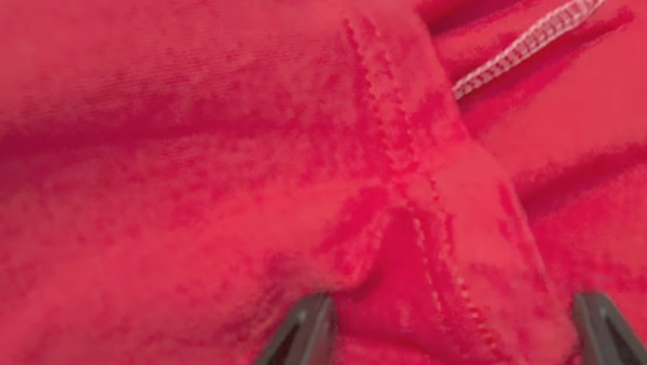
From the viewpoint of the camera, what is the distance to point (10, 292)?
0.113m

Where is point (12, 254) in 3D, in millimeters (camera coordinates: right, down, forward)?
(-55, 13, 116)

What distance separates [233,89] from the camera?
0.116 meters

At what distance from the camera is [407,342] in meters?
0.102

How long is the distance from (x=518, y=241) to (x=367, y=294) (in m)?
0.029

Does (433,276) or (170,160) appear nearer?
(433,276)

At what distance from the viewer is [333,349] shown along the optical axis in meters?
0.104

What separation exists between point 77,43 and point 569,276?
0.325 ft

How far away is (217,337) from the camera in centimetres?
10.7

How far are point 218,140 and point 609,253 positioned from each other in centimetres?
7.8

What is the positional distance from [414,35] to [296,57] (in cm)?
2.4

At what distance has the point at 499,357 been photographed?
0.293 ft

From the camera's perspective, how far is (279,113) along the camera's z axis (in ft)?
0.384

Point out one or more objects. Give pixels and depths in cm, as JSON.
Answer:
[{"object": "garment", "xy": [21, 192], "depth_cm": 11.8}]

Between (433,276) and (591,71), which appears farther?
(591,71)

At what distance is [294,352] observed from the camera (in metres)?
0.092

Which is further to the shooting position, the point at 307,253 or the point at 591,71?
the point at 591,71

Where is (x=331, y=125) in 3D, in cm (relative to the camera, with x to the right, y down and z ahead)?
(0.2, -1.1, 11.7)
